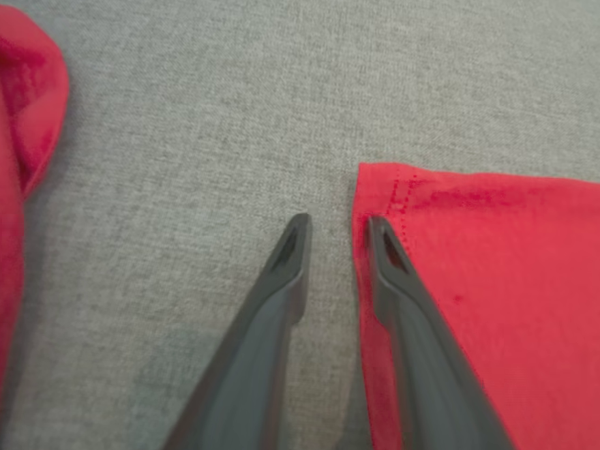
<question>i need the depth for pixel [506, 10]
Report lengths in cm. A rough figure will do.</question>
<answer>14 centimetres</answer>
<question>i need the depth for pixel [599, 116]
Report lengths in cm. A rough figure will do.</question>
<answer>12 centimetres</answer>
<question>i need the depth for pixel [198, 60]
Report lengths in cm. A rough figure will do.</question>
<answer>11 centimetres</answer>
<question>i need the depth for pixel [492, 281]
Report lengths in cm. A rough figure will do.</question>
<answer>9 centimetres</answer>
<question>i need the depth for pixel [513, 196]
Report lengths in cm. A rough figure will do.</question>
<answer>10 centimetres</answer>
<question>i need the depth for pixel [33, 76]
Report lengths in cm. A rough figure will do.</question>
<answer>10 centimetres</answer>
